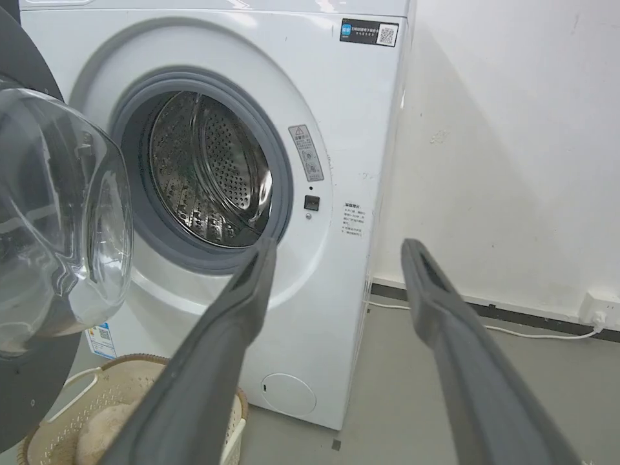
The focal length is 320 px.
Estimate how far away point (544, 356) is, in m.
0.885
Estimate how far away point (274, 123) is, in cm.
44.4
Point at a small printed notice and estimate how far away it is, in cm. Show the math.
Pixel: (353, 214)
Edges: (352, 235), (355, 203)
Span in pixels = sqrt((355 - 352)^2 + (235 - 203)^2) = 32 px
Actual span: about 4.6 cm
Distance from the camera = focal length * actual span / span in pixels = 320 * 4.6 / 32 = 46.0 cm
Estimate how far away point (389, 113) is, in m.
0.386
